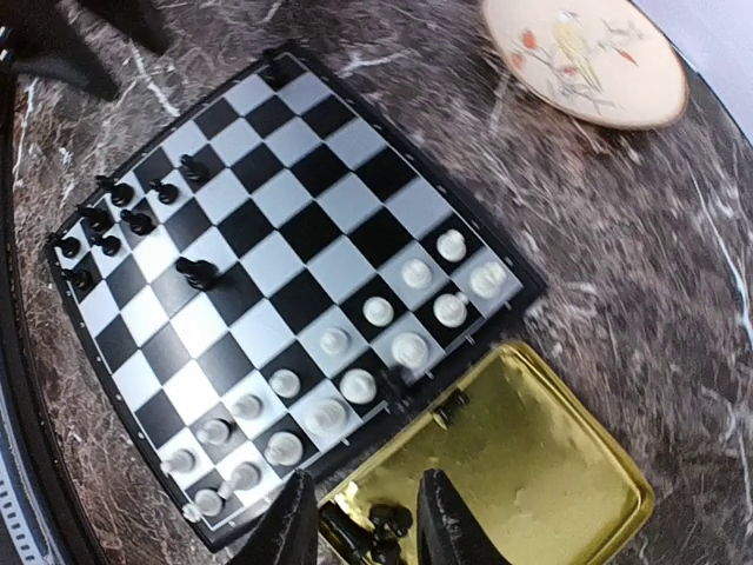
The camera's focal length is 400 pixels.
Sideways, where's the black pawn located at x=139, y=223 compared to the fingertips? Answer in cm.
=> left by 16.4
What is the two-direction offset between the gripper axis and the board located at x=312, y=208? Answer in cm.
=> left by 3.6; up by 2.0
Do I correct left or right to get aligned with the yellow tray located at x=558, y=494?
=> right
Approach-axis distance from fingertips to the yellow tray, please. Answer in cm.
=> 7.7
